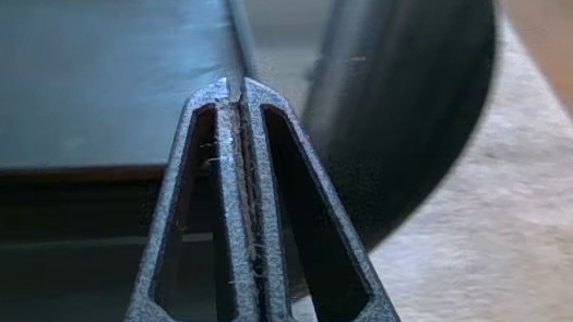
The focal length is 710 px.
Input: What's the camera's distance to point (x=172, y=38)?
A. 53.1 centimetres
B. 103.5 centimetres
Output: A
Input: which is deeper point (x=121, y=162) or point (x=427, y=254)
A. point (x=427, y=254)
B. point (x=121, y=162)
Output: A
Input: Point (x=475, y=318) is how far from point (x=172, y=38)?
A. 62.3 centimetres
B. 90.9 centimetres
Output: A
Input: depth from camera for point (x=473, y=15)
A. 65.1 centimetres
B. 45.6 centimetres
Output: A
